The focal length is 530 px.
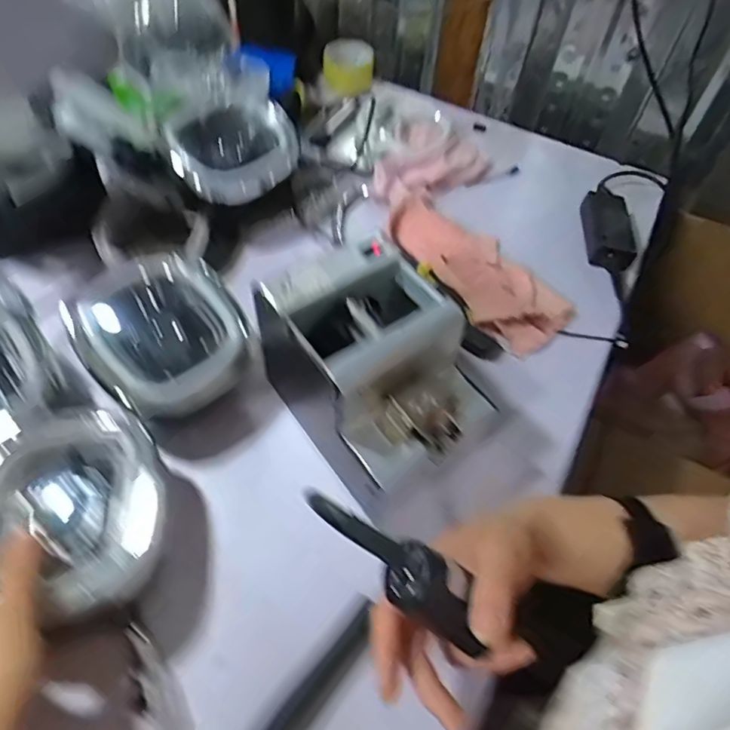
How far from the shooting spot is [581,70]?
2.774 ft

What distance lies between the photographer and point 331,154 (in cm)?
72.5

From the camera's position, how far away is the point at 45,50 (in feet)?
2.179

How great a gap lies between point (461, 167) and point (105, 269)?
50.4 cm

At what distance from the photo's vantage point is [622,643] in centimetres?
30.2

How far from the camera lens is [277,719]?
0.357 m

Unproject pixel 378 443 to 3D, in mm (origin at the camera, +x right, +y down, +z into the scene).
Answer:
(10, 62, 414)

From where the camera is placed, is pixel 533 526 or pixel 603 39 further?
pixel 603 39

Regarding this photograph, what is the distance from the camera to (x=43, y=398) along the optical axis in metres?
0.445

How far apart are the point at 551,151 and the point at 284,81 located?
15.81 inches

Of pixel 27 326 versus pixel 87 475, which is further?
pixel 27 326

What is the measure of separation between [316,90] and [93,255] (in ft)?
1.561

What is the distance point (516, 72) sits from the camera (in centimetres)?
82.7

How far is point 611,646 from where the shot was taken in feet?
1.006

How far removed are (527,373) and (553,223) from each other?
39.9 cm

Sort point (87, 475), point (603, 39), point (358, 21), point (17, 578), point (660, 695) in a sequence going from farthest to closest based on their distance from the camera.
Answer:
point (358, 21), point (603, 39), point (87, 475), point (17, 578), point (660, 695)

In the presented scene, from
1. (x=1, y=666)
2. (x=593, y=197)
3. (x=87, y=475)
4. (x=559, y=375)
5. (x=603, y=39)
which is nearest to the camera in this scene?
(x=1, y=666)

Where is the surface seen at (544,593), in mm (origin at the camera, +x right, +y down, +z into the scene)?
(144, 184, 421)

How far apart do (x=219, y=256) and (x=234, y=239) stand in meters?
0.032

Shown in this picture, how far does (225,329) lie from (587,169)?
0.599m

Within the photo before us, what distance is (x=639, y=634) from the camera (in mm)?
295

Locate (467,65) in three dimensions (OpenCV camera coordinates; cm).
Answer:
(16.3, -47.7, 83.8)

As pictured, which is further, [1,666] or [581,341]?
[581,341]
